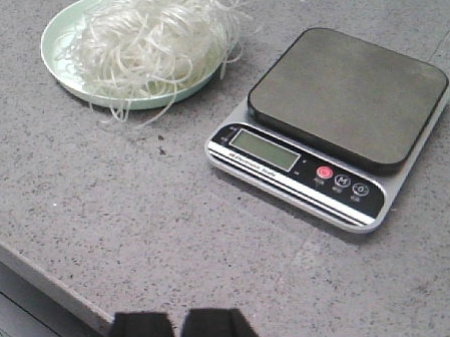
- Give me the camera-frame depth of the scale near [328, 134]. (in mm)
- 391 millimeters from the camera.
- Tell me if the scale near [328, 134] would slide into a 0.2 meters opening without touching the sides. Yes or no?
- yes
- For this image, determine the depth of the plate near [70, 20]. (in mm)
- It's about 527 millimeters away.
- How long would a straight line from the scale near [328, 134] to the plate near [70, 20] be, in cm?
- 30.2 centimeters
